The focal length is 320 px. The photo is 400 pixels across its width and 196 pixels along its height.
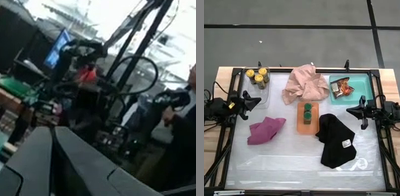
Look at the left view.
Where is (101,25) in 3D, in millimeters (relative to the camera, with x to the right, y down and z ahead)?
(38, -1123, 5053)

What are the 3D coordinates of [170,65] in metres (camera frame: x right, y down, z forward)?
(0.986, -0.458, 4.841)

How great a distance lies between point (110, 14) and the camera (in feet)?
16.54

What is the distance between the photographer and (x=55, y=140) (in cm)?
9.3

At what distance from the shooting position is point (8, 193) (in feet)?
0.20

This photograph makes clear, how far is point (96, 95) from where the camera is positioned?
0.64 m

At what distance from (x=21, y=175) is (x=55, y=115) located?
572 millimetres

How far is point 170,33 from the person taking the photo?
4.81m

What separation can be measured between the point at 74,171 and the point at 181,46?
4.94 m

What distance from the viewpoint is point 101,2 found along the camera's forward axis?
5.00 m

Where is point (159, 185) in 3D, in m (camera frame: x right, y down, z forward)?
(0.392, 0.580, 2.290)

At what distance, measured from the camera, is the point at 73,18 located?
16.420ft

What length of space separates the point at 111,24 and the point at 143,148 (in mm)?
3105

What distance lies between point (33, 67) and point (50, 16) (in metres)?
2.21

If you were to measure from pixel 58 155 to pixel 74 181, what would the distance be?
0.50 inches

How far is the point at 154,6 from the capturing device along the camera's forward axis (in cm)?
277.0

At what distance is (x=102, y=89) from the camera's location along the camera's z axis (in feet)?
2.16

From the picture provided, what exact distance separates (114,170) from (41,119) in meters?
0.57
